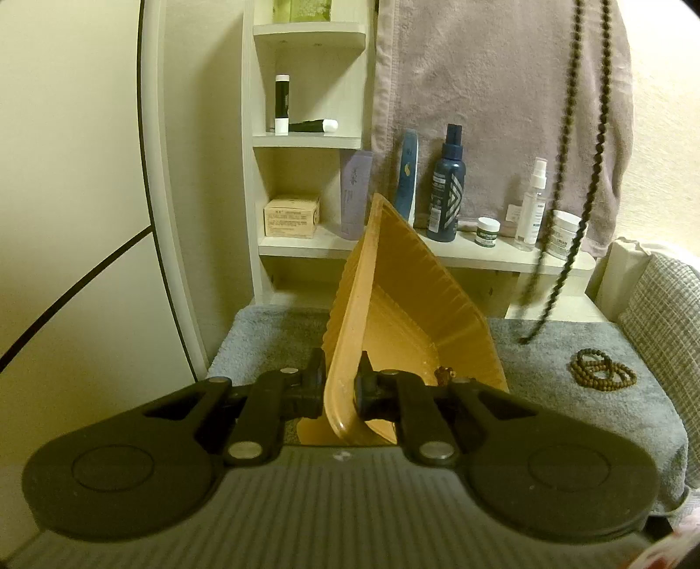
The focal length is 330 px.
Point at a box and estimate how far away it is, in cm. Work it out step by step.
Pixel: (290, 216)
Endpoints: (263, 215), (318, 217)
Size in the image = sqrt((318 - 263)**2 + (217 - 215)**2) = 55 px
Actual size ~ 6.9 cm
Depth = focal length * actual size / size in the image = 330 * 6.9 / 55 = 41.4 cm
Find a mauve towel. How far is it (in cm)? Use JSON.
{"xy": [484, 66], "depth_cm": 32.9}
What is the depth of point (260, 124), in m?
0.34
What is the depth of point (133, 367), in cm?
38.8
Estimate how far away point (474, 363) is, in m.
0.31
